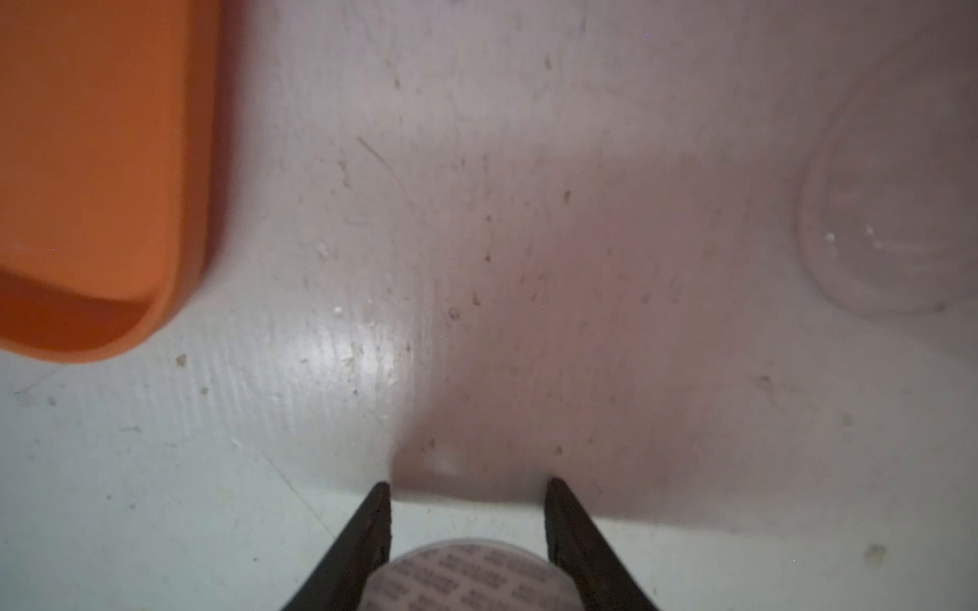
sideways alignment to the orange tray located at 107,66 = Left by 7.0 cm
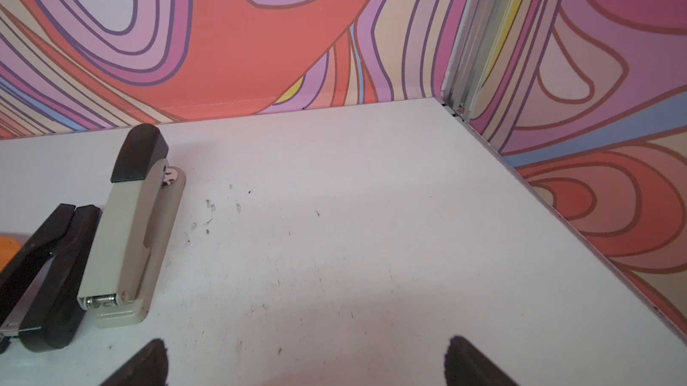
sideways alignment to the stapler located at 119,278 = Left by 11.9 cm
